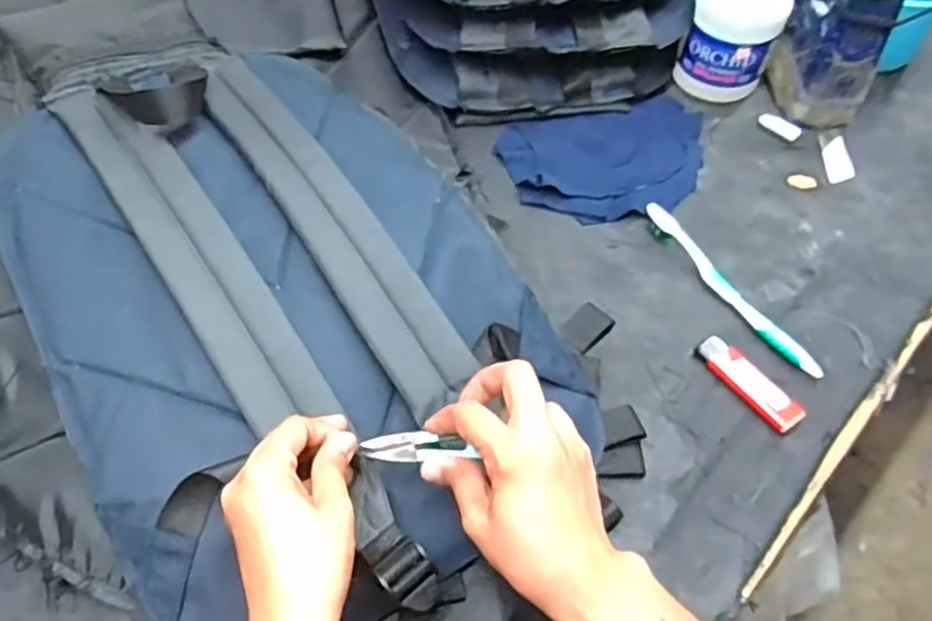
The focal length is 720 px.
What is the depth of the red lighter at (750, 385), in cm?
50.7
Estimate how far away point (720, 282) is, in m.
0.543
